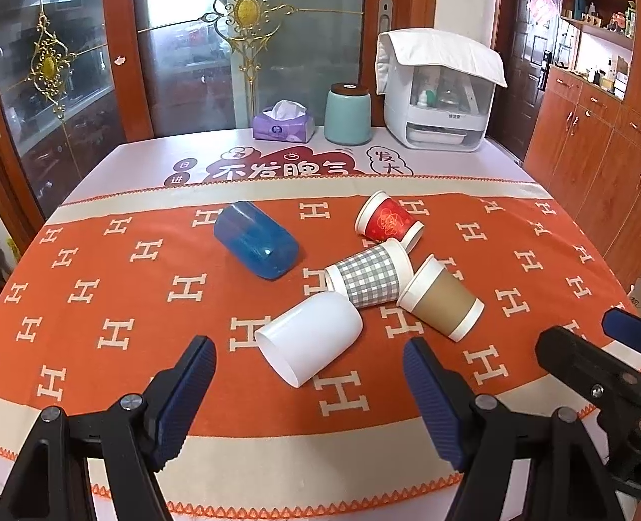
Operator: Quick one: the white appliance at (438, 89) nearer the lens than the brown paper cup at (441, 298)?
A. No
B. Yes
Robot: A. No
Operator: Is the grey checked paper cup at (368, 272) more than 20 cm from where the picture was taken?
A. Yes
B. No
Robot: A. Yes
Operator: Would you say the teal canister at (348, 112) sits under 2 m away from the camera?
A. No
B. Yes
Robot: B. Yes
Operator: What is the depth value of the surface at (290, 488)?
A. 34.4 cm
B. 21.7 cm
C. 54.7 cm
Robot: B. 21.7 cm
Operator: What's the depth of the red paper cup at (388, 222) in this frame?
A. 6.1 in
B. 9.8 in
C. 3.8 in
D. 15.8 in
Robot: D. 15.8 in
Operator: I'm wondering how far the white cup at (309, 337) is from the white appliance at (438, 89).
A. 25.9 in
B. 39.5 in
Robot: A. 25.9 in
